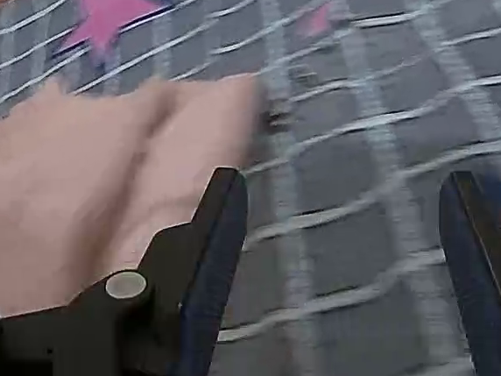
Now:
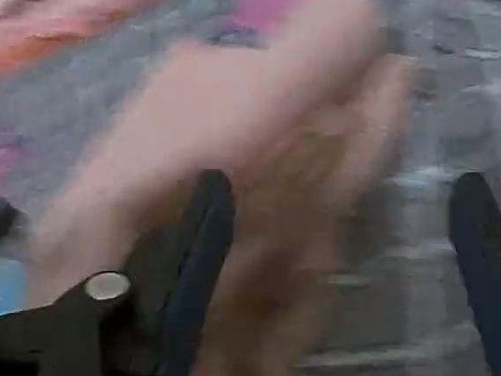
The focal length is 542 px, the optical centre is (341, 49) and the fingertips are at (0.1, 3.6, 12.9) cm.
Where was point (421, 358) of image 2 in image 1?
out of view
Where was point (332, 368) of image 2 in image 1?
out of view
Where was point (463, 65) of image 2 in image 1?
[329, 97]
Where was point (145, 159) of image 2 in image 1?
out of view
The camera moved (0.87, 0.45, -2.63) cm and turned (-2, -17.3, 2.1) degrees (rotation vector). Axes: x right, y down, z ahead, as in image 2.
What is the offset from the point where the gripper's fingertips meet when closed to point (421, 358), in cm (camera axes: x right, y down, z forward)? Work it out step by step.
In image 1: out of view, so can't triangulate
Estimated depth ≈ 15.1 cm
Right of the camera ≈ 2.6 cm
Down from the camera ≈ 9.9 cm
From the fingertips = (right, down, depth) − fingertips = (2.6, 9.9, 15.1) − (0.1, 3.6, 12.9) = (2.5, 6.3, 2.2) cm
Between the fingers? no
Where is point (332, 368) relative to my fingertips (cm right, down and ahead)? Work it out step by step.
In image 1: out of view, so can't triangulate
Estimated depth ≈ 16.3 cm
Right of the camera ≈ -0.3 cm
Down from the camera ≈ 11.0 cm
From the fingertips = (right, down, depth) − fingertips = (-0.3, 11.0, 16.3) − (0.1, 3.6, 12.9) = (-0.4, 7.4, 3.4) cm
Between the fingers? no
